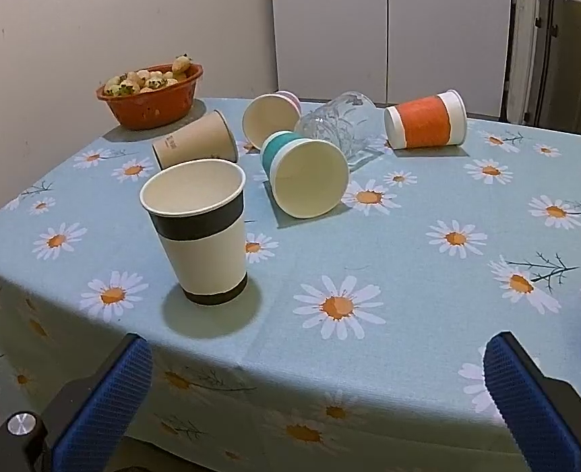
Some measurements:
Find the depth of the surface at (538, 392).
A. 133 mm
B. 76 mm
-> B.
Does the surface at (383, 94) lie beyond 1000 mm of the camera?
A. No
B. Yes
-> B.
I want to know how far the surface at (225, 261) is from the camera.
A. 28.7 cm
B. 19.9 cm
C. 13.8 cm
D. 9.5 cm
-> A.
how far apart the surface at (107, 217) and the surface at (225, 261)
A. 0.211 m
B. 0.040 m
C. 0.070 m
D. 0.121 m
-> A.
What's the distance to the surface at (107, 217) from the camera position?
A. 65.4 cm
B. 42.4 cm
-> B.
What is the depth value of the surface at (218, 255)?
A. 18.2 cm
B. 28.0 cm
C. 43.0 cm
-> B.
